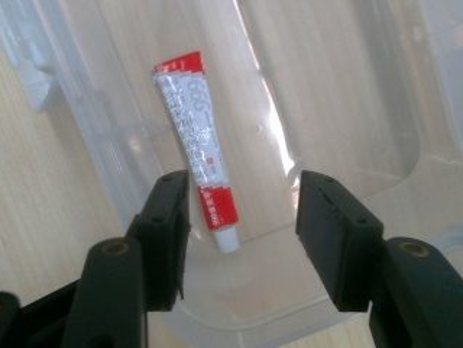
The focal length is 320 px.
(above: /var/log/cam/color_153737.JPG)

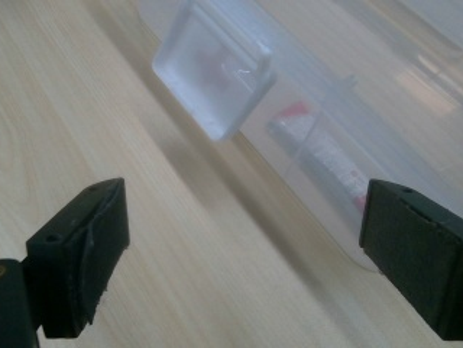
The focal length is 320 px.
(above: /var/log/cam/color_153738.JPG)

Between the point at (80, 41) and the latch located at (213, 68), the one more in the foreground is the latch located at (213, 68).
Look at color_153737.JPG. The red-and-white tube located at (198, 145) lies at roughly 0.193 m from the camera.
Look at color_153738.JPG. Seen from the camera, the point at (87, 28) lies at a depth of 0.268 m.
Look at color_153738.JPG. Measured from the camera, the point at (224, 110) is 0.167 m away.
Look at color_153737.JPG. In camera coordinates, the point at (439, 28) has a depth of 0.213 m.
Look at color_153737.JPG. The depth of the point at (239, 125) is 0.210 m.
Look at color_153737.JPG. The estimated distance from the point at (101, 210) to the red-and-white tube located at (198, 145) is 0.083 m.
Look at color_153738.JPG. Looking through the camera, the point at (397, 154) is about 0.236 m away.
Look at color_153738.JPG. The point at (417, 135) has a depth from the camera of 0.243 m.
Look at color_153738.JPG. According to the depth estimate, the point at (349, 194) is 0.202 m from the camera.
